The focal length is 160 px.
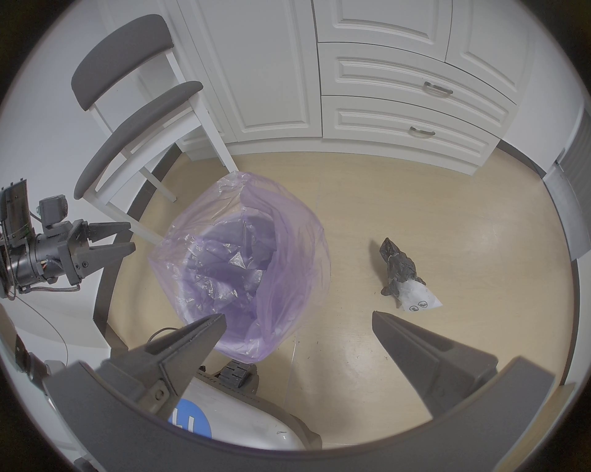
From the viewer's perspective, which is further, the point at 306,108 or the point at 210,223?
the point at 306,108

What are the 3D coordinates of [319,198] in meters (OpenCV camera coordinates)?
(0.091, -0.142, 0.567)

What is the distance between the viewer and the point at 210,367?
352 millimetres

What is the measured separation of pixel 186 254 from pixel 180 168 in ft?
2.994

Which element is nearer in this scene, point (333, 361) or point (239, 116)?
point (333, 361)

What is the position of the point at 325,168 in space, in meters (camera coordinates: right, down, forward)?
(0.130, -0.286, 0.629)

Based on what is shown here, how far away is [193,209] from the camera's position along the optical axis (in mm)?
241

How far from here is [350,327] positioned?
1.225 feet

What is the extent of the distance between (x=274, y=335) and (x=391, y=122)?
0.720 metres

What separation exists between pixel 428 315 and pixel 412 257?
7.14 inches

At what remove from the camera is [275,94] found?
45.2 centimetres

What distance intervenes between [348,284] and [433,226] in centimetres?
38.1

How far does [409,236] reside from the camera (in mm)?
453

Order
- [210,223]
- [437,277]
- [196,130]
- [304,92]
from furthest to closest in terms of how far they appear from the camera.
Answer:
[196,130] > [304,92] > [437,277] > [210,223]

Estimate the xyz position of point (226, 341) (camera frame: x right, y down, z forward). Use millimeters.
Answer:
(-94, 144, 183)

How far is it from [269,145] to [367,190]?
1.616ft

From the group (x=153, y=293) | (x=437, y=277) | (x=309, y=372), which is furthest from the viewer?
(x=153, y=293)

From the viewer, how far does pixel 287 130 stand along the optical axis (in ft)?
1.941

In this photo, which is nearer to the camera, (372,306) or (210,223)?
(210,223)

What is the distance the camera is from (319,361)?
0.346 metres

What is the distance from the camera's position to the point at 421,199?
0.503 m

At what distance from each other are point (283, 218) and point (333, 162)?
0.632 meters

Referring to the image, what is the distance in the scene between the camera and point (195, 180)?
741mm
